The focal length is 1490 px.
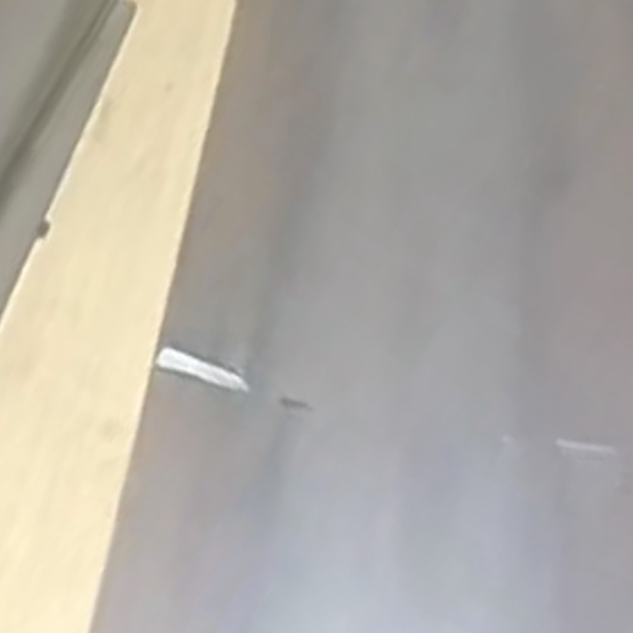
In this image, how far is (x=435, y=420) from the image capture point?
0.812 metres

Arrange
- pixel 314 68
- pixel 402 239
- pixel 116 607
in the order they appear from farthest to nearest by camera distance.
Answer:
pixel 314 68 > pixel 402 239 > pixel 116 607

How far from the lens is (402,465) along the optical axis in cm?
79.3

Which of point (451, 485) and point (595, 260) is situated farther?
point (595, 260)

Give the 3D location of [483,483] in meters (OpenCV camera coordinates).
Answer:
(0.084, 0.084, 0.784)

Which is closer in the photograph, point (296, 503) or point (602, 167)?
point (296, 503)

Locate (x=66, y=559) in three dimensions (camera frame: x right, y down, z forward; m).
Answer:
(-0.119, 0.116, 0.719)

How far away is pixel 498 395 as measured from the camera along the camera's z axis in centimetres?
82.4

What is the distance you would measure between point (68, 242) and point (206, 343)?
0.357 feet

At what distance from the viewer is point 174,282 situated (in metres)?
0.876

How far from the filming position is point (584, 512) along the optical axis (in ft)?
2.563

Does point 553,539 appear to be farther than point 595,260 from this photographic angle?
No

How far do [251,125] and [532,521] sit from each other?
0.345 metres

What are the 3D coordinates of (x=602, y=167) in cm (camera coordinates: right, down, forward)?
(18.3, -9.6, 97.6)

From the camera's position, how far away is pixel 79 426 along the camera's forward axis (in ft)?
2.535

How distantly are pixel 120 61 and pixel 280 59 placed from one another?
0.361 ft

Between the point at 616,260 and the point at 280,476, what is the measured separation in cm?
26.8

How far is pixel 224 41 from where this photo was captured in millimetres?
1026

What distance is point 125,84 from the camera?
3.244ft

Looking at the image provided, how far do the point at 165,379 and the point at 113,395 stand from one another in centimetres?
3.1

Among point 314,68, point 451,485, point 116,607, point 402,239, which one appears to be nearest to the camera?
point 116,607

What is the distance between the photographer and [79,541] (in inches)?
28.55

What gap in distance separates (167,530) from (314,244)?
0.745ft
